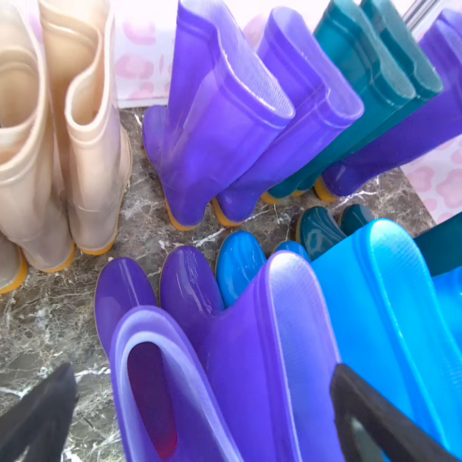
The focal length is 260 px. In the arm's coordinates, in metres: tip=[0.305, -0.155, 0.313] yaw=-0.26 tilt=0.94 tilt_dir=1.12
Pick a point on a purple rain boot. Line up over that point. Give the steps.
Purple rain boot: at (228, 111)
Spot straight below the gripper: (184, 373)
Offset right in the picture: about 0.040 m
Offset up in the picture: about 0.197 m
Picture right, in the arm's axes = (cos(yaw), sin(yaw)) = (cos(-0.26), sin(-0.26)) = (0.966, -0.257)
Picture up, in the arm's axes = (-sin(yaw), cos(yaw)) = (0.257, 0.966)
Move = offset right * picture right + offset up * picture up = 0.040 * (0.966, -0.257) + 0.197 * (0.257, 0.966) = (0.089, 0.180) m
New position = tip + move = (0.305, -0.155) + (0.089, 0.180) = (0.394, 0.025) m
Length of the move = sqrt(0.089^2 + 0.180^2) = 0.201 m
Lined up to begin with (within 0.02 m)? 0.201 >= 0.02, so no
